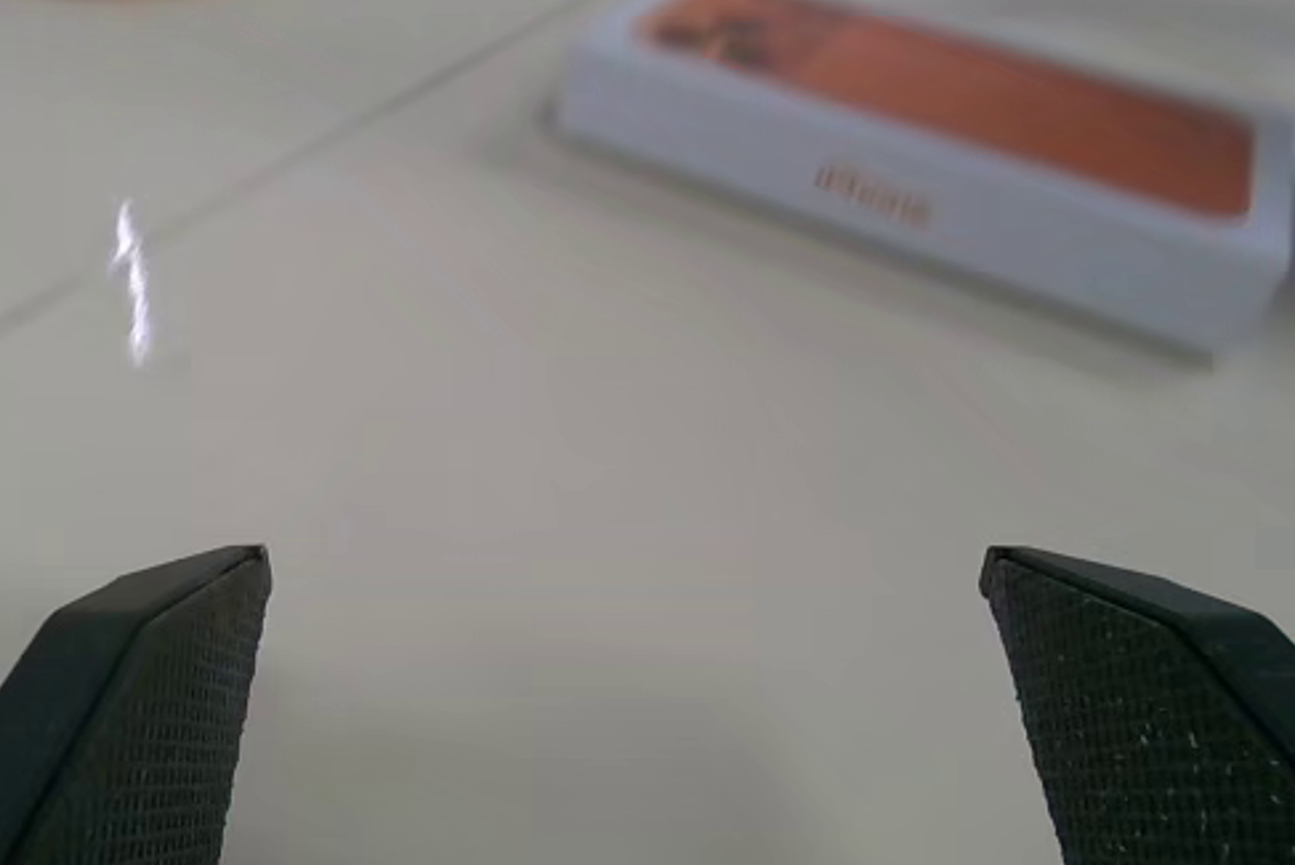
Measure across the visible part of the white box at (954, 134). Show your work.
True size ≈ 17.8 cm
Opposite edges: (609, 14), (1290, 251)
Apparent size = √((1290 - 609)² + (251 - 14)²) = 721 px
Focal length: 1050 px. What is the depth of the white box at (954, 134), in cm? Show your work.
Distance from the camera = focal length × true size / apparent size = 1050 × 17.8 / 721 = 25.9 cm
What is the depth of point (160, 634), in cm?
7.6
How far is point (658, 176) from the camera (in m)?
0.288
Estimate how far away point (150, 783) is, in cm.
7.3
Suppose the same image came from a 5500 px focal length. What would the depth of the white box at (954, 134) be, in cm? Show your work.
Distance from the camera = focal length × true size / apparent size = 5500 × 17.8 / 721 = 135.8 cm
